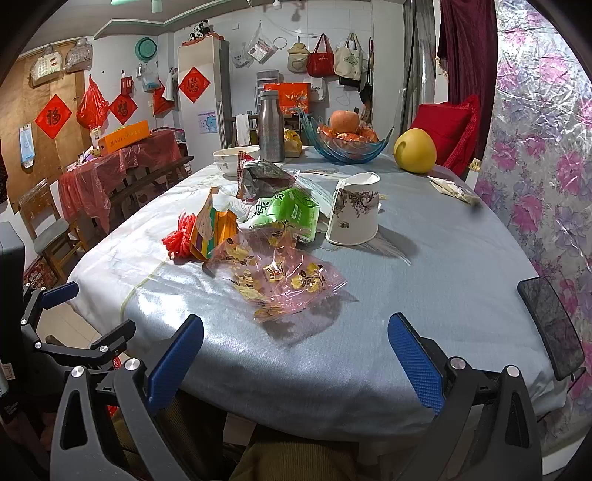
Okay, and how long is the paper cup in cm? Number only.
9.0
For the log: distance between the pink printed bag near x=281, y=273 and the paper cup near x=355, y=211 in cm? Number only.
11.6
